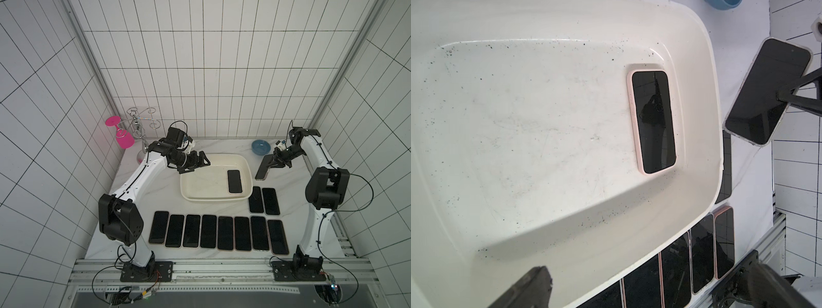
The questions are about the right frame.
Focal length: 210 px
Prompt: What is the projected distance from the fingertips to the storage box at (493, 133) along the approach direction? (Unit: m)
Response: 0.143 metres ahead.

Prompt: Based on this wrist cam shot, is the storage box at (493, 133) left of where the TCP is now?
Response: Yes

